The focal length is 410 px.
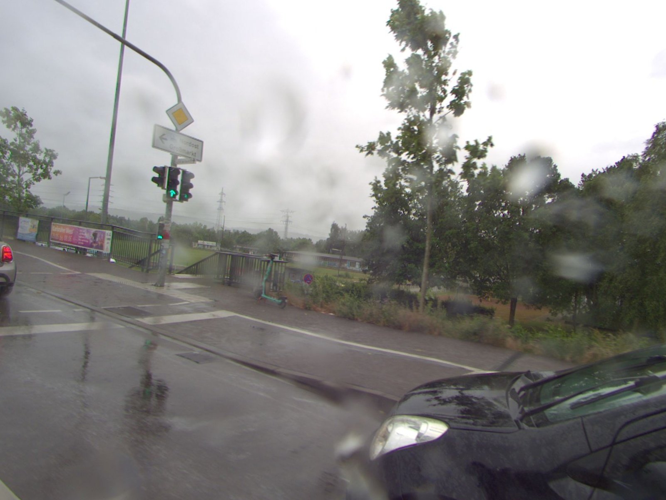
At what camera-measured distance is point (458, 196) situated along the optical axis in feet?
124

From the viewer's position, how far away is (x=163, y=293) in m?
10.5

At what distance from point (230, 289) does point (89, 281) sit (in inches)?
144

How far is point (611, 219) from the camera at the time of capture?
3027 centimetres

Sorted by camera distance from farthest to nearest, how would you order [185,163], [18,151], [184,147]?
[18,151]
[185,163]
[184,147]

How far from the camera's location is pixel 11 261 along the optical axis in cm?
740

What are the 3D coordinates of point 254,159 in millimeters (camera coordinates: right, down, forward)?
(-2283, -2564, 12314)

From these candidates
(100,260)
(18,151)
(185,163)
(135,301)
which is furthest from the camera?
(18,151)

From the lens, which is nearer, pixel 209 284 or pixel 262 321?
pixel 262 321

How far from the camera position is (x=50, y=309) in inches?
291

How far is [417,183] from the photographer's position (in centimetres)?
1087

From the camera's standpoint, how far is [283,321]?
27.6 ft

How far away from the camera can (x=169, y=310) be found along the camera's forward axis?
8.55 m

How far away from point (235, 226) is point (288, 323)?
5133 millimetres

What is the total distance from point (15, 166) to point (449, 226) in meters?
29.1

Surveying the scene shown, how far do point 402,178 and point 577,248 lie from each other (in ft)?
82.8

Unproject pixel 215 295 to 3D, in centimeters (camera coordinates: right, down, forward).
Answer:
(-314, 117, 1119)

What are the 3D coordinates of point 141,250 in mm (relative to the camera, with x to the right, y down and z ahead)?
(-6650, 10, 14706)

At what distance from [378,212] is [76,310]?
3153 centimetres

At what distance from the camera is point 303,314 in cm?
957

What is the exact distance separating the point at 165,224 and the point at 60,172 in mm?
16961

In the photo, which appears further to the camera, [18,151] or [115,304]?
[18,151]

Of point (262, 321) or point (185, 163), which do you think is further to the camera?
point (185, 163)
